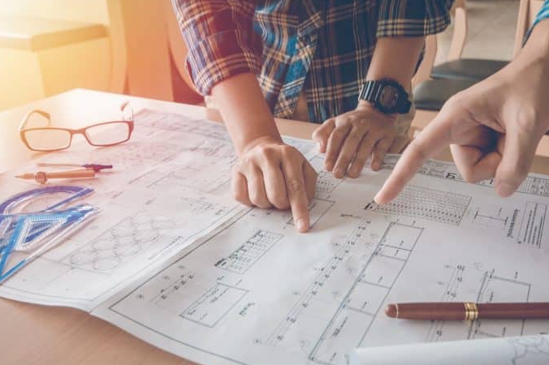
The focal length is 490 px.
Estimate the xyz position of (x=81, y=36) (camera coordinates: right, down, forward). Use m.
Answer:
(-0.72, -0.55, 1.87)

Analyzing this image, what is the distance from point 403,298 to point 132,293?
0.21m

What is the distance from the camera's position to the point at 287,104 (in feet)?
2.80

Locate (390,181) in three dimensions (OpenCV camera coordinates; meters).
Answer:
(0.10, 0.00, 0.40)

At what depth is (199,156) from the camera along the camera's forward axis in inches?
26.9

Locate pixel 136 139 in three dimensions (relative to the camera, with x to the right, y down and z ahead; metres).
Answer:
(-0.21, -0.07, 0.75)

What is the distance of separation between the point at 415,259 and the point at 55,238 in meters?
0.34

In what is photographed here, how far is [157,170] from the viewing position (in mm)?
637

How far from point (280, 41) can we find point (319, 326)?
0.59 m

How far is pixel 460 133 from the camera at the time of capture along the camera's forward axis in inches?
15.9

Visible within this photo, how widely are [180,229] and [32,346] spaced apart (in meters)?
0.17

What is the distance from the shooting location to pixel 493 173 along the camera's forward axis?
1.37 feet

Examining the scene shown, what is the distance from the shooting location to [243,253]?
0.44 meters

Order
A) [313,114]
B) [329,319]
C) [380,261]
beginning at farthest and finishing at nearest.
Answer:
[313,114] → [380,261] → [329,319]

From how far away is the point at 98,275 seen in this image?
0.42 meters

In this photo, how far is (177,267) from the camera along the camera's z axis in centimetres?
43

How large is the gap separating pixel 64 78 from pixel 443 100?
135 cm

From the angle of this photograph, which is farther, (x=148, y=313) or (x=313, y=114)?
(x=313, y=114)

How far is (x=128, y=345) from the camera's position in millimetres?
353

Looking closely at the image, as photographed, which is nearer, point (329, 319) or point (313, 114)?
point (329, 319)

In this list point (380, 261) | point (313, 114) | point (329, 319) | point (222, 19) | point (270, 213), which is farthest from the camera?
point (313, 114)

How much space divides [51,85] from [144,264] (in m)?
1.60

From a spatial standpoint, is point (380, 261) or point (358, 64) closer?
point (380, 261)
